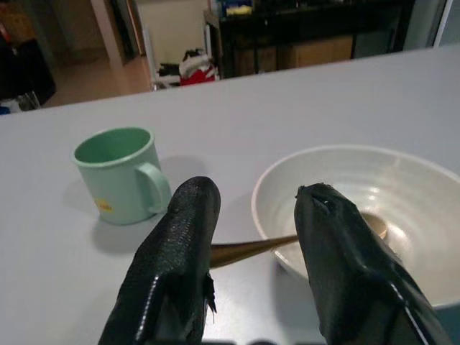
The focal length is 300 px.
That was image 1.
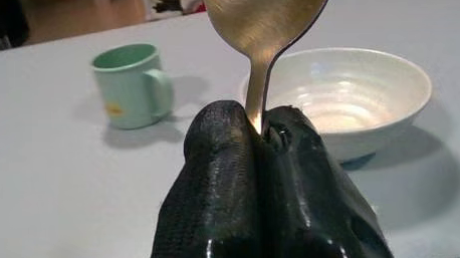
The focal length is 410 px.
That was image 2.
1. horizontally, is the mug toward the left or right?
left
